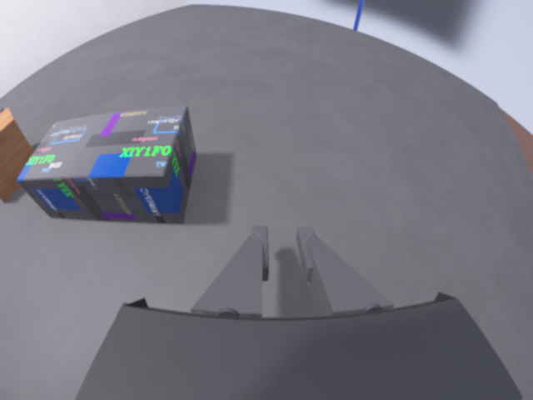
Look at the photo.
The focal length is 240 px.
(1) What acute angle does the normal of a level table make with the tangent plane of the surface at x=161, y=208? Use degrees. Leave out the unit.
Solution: 0
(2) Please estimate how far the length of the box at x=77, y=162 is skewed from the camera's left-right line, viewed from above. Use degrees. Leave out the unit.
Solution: 2
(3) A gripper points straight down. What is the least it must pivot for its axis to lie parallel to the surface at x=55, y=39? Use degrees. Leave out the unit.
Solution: 0
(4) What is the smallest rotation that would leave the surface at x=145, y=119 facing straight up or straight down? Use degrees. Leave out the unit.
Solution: 0
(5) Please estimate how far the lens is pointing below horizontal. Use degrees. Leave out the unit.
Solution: 54
